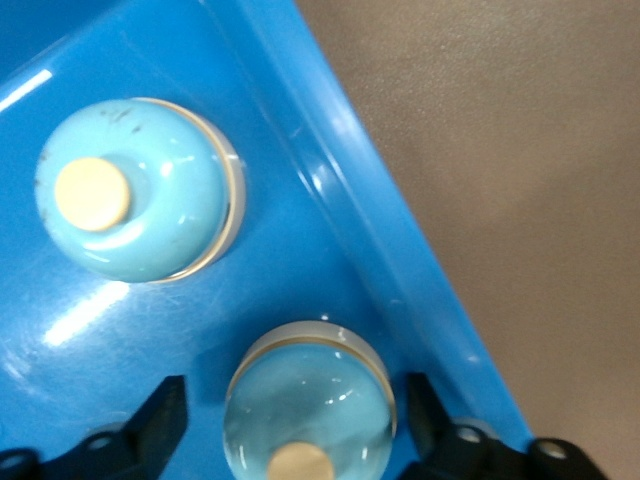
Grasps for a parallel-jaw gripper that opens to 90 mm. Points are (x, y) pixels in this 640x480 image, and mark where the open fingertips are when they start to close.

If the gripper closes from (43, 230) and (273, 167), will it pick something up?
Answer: Yes

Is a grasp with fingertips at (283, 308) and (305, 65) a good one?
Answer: No

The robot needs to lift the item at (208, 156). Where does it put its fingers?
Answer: [[155, 61], [159, 304]]

